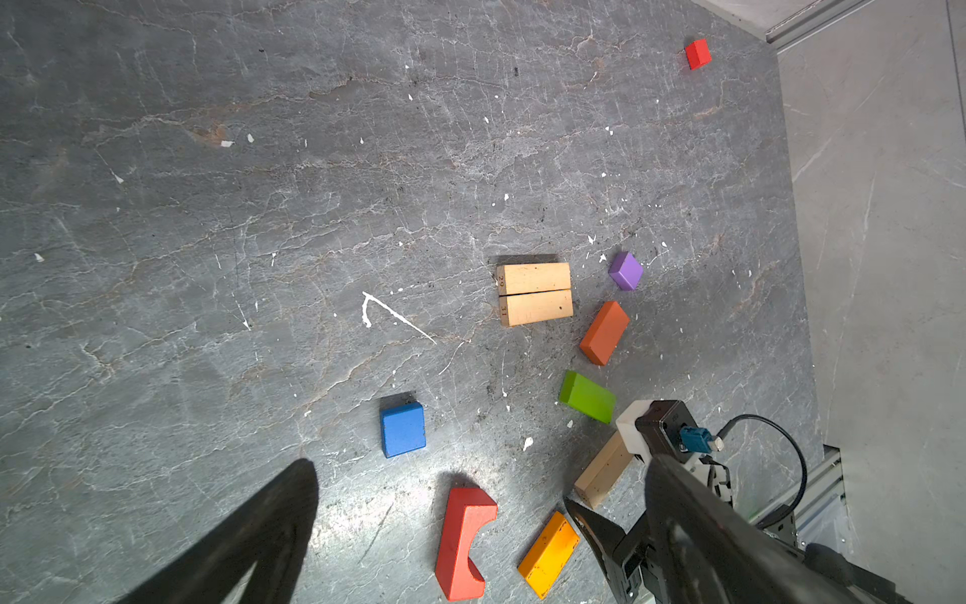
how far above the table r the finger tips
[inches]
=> approximately 7.2 in
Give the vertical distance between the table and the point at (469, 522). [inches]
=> approximately 1.1 in
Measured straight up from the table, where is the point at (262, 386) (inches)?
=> approximately 0.0 in
